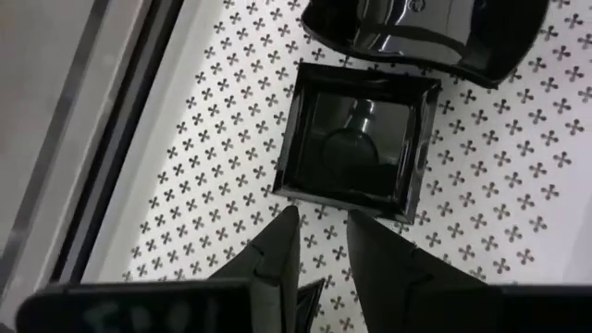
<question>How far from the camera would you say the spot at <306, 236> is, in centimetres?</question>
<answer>About 16.0 centimetres.</answer>
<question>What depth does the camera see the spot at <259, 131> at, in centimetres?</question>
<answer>About 17.0 centimetres.</answer>
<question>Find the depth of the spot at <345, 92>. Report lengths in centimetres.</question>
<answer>The depth is 14.8 centimetres.</answer>
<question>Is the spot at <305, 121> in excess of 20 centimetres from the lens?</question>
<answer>Nope</answer>
